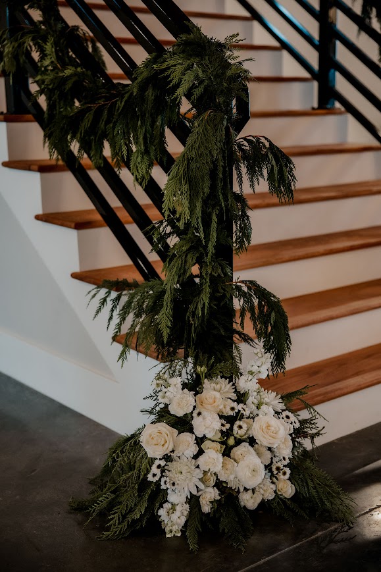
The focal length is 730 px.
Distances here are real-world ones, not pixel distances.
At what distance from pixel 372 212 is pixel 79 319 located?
143 centimetres

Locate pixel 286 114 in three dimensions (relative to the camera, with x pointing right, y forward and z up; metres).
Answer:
(0.46, 3.51, 0.82)

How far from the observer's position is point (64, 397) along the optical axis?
3.01 metres

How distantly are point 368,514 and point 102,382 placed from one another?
1.11 metres

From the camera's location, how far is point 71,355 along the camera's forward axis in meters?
2.94

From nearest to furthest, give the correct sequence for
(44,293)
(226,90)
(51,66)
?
1. (226,90)
2. (51,66)
3. (44,293)

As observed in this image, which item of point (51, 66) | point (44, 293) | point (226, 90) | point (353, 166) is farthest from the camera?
point (353, 166)

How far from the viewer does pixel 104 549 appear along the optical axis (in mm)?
1944

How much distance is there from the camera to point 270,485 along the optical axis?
2.01 m

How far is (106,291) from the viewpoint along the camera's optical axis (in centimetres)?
242

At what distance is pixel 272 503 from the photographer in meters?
2.04

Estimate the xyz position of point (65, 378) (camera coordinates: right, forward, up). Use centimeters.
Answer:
(-51, 297, -37)

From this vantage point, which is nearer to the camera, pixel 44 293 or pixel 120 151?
pixel 120 151

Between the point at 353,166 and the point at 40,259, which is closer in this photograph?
the point at 40,259

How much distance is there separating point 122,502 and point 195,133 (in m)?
1.01

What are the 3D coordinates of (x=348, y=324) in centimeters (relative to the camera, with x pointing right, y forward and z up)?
(58, 271, -14)

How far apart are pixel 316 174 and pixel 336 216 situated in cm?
30

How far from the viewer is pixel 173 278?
1963mm

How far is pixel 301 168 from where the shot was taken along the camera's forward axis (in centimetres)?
331

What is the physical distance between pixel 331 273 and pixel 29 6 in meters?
1.51

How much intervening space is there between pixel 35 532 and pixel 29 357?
49.4 inches

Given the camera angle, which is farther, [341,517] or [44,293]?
[44,293]

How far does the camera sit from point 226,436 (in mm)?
2033
